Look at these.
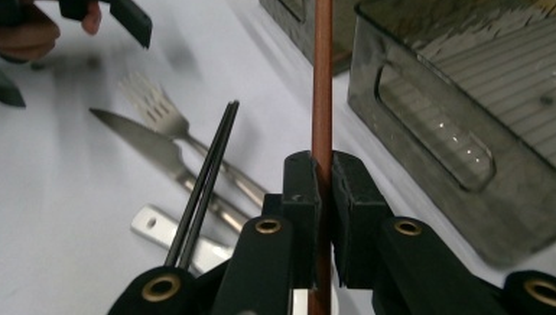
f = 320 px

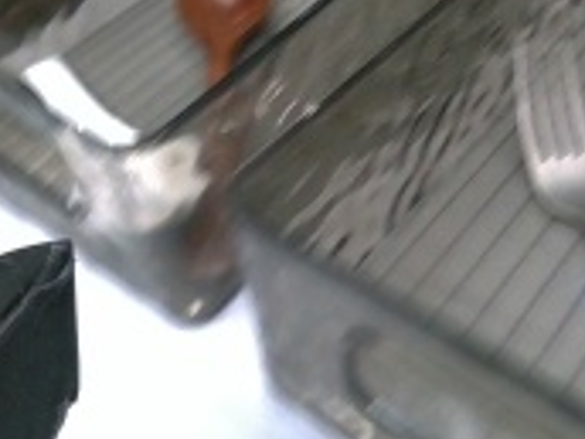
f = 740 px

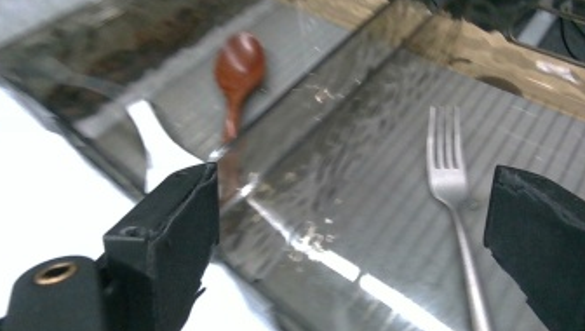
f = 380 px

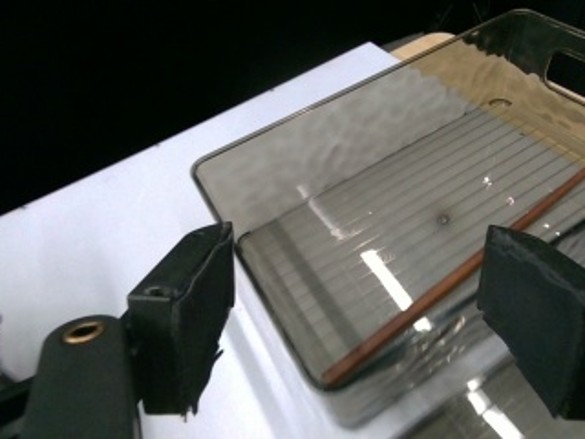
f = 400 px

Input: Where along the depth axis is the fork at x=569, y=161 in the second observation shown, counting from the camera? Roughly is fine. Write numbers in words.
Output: twenty-five centimetres
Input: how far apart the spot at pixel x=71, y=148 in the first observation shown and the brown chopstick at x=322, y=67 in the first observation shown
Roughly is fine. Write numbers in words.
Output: twenty-two centimetres
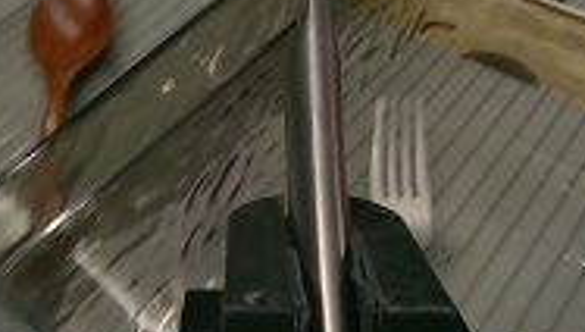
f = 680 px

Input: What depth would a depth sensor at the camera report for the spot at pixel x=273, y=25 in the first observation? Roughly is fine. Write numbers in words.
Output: thirty-one centimetres
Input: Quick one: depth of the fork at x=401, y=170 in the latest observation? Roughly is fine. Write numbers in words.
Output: twenty-nine centimetres
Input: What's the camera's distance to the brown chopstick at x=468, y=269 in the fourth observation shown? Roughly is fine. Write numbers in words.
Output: twenty-three centimetres
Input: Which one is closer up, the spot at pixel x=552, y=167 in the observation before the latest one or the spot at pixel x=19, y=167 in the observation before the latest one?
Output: the spot at pixel x=552, y=167 in the observation before the latest one
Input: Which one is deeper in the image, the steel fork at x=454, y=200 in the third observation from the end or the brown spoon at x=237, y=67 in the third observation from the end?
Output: the brown spoon
